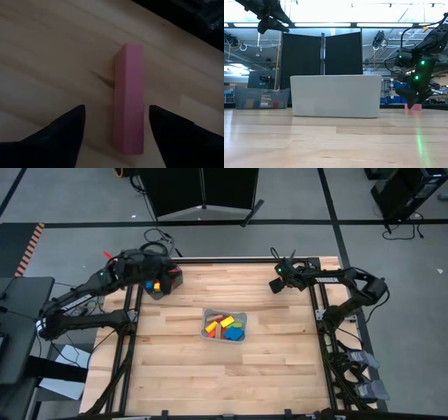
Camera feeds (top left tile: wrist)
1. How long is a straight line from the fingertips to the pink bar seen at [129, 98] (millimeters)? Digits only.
13
